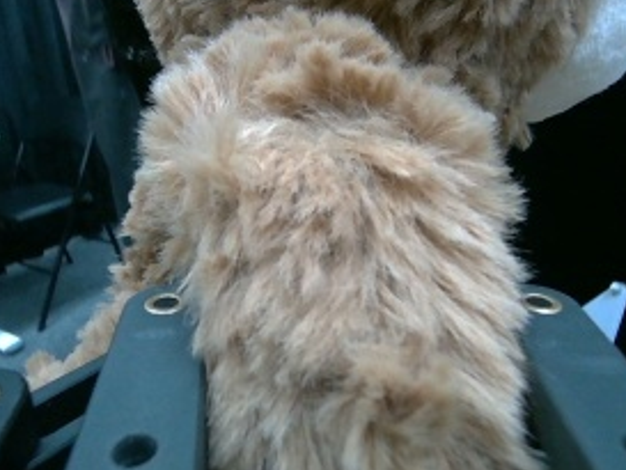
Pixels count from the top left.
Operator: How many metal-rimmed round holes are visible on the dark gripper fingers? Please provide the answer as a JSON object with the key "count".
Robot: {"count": 2}
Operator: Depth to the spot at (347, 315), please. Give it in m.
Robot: 0.063 m
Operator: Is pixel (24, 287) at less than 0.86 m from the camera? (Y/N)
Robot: N
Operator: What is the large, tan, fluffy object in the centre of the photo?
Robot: It appears to be part of a plush toy.
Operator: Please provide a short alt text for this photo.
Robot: A close view of tan, furry material positioned between the two dark fingers of a gripper.
